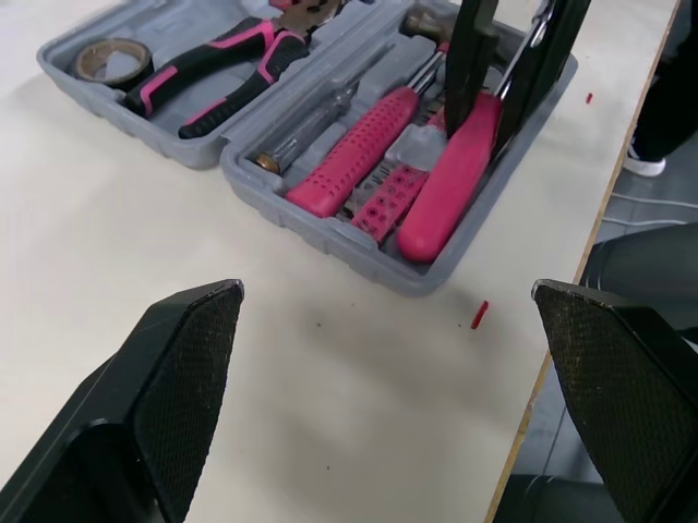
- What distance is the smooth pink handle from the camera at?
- 19.7 centimetres.
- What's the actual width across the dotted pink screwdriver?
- 2.1 centimetres.
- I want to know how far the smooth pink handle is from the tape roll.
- 20.5 centimetres.
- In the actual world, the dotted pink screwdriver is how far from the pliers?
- 10.9 centimetres.
